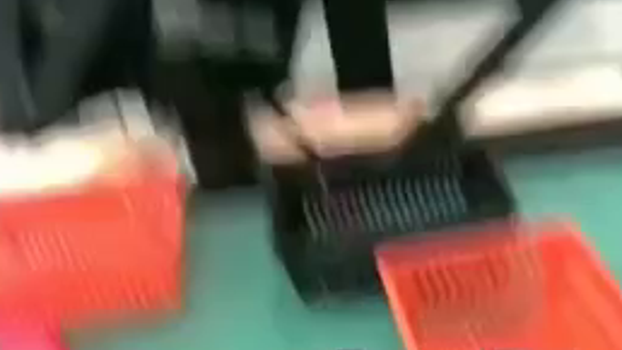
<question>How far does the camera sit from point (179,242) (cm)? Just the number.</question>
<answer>54.0</answer>
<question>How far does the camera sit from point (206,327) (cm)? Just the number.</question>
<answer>47.9</answer>
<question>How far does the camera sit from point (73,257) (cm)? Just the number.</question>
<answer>52.7</answer>
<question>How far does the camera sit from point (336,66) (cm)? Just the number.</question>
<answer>101.2</answer>
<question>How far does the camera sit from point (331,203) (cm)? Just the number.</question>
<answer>55.0</answer>
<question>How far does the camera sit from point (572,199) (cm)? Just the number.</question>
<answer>54.2</answer>
